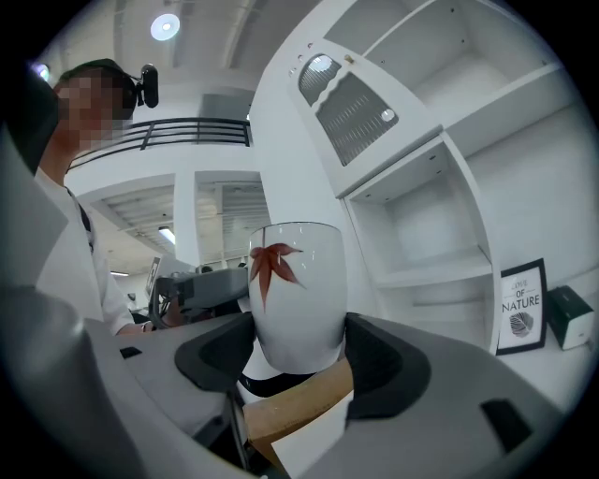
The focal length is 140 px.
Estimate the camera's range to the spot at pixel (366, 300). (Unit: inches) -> About 24.3 inches.
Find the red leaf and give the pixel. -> (278, 265)
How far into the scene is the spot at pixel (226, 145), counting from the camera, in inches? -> About 60.1 inches.
